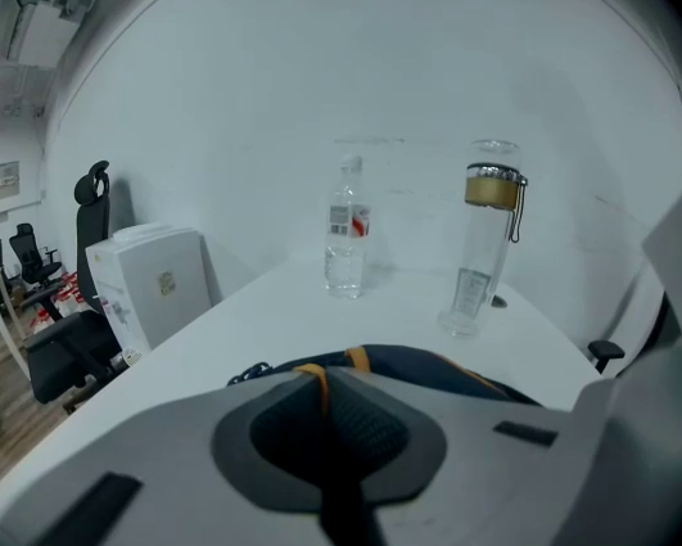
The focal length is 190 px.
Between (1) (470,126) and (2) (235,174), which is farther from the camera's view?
(2) (235,174)

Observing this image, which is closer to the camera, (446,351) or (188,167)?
(446,351)

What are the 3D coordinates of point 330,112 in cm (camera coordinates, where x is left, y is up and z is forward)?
(1.6, 37.9, 38.1)

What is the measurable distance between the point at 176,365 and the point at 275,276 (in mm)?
270

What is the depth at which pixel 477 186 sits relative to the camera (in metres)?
0.189

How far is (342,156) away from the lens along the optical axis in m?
0.416

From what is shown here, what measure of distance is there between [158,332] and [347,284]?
553 mm

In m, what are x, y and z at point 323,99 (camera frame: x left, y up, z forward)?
(0.033, 0.415, 0.371)

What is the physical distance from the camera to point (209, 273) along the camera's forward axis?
0.589m

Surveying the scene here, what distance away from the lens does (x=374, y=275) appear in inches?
17.42

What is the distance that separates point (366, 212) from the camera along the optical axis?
11.15 inches

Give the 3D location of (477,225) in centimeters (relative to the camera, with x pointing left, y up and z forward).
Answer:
(-15.9, 5.5, 20.2)

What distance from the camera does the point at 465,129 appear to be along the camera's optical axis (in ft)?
1.150

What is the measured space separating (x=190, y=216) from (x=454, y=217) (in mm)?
781

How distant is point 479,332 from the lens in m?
0.253

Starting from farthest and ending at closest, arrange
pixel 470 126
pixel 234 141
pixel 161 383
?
1. pixel 234 141
2. pixel 470 126
3. pixel 161 383

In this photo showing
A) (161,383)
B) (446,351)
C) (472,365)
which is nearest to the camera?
(161,383)

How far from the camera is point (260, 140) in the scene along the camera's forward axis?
423mm

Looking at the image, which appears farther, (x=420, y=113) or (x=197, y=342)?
(x=420, y=113)

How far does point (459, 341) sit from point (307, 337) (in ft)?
0.673

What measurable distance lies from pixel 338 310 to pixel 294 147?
403mm

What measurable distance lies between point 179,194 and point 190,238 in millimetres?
182

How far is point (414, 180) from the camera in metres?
0.414
